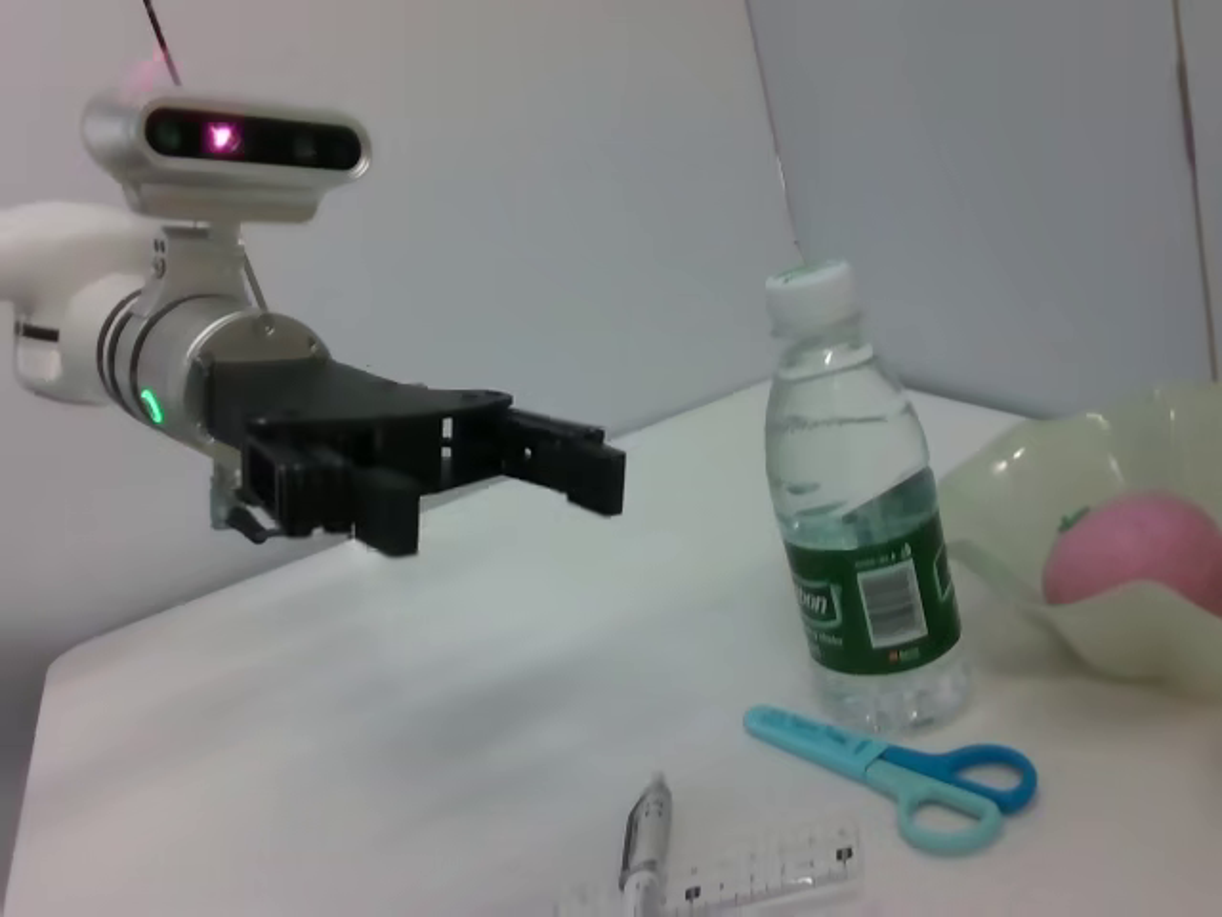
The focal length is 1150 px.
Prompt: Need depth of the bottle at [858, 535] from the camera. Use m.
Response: 0.405

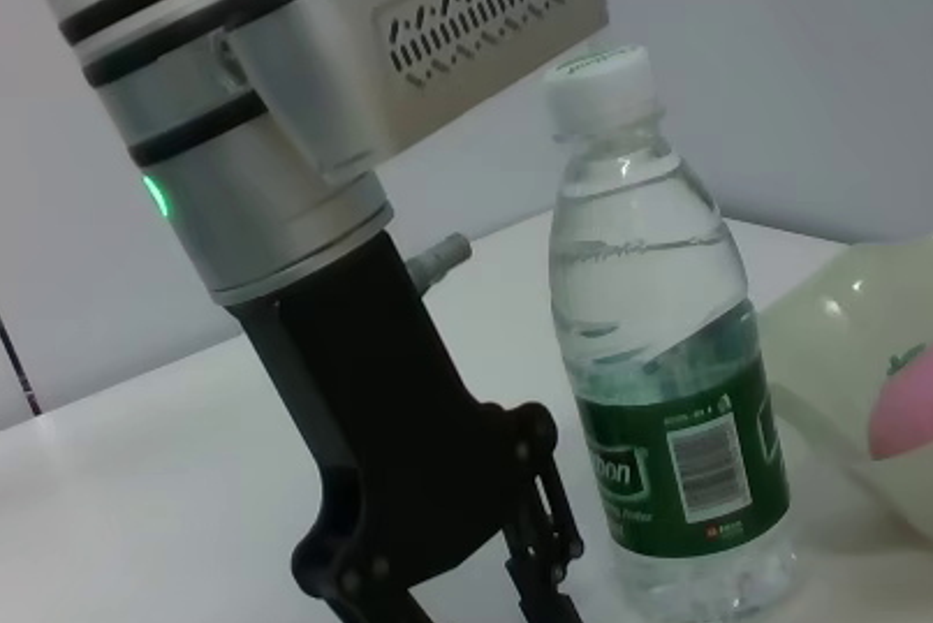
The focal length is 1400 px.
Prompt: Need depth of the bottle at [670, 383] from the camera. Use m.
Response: 0.401

